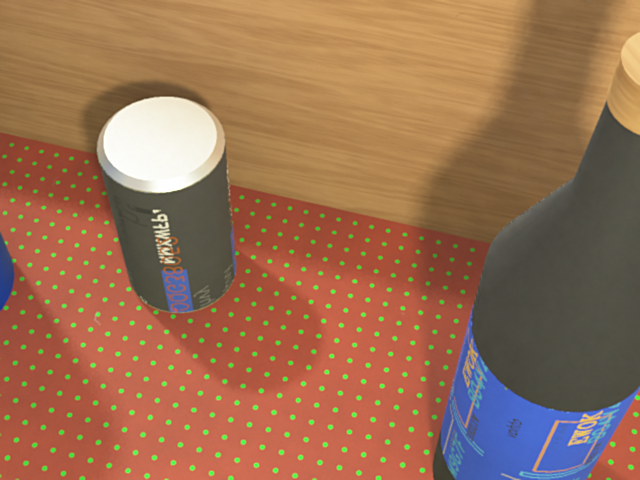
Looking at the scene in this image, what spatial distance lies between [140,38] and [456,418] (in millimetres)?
279

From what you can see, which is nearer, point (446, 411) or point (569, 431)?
point (569, 431)

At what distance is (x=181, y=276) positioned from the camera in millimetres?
552

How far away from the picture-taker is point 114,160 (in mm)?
497

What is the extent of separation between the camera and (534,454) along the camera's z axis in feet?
1.383

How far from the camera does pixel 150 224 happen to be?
1.684ft

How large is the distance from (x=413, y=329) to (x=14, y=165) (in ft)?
0.942

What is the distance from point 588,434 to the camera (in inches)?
16.01

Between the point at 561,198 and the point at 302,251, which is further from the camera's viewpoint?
the point at 302,251

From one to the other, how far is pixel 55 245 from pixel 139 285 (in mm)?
78

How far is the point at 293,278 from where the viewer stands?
0.604 meters

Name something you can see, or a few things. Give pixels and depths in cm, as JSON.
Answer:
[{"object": "can", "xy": [170, 201], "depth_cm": 49.8}]

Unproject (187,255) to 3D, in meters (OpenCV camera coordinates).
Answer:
(-0.073, 0.008, 0.538)

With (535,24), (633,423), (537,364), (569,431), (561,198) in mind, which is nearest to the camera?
(561,198)

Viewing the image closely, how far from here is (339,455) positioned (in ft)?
1.756

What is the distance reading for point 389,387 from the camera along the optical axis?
56.0 centimetres

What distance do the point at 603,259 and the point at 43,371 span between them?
0.349 m

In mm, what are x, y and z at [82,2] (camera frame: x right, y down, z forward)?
(-133, -133, 551)
